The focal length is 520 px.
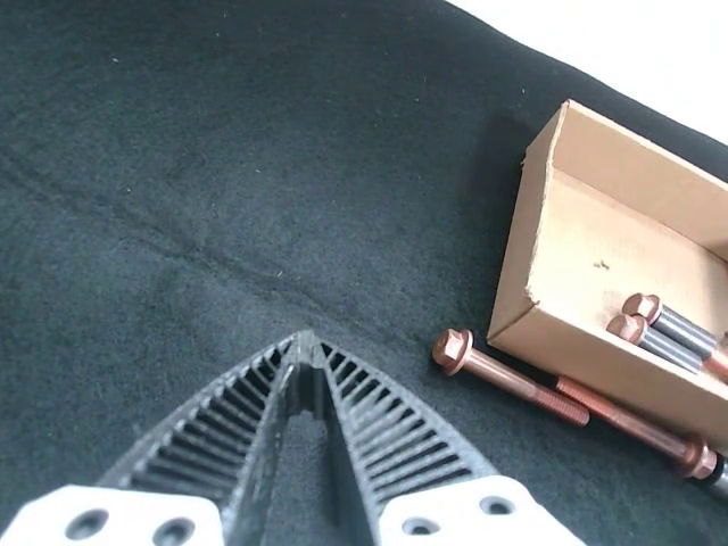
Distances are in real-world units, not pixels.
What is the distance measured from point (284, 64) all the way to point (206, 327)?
0.166m

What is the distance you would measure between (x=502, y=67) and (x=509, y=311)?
0.713 ft

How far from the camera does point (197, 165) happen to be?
0.764 ft

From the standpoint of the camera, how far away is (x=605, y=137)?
29.7 cm

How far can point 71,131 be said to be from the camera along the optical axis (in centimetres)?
22.2

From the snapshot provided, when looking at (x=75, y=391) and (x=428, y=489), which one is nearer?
(x=428, y=489)

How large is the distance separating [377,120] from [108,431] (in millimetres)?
204

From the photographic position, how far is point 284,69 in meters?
0.286

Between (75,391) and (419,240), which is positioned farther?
(419,240)

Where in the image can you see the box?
(535,273)

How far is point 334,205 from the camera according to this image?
246 millimetres

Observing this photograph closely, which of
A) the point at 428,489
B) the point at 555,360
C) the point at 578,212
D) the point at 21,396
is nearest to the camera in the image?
the point at 428,489

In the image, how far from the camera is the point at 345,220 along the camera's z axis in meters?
0.242

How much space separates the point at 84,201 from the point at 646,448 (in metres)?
0.258

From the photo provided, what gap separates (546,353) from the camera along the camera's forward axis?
209 mm

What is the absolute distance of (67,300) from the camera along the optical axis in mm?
183

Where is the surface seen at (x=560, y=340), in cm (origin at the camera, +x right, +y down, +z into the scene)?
(7.9, 2.8, 19.9)

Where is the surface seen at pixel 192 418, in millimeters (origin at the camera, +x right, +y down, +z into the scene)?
(-29, 27, 94)
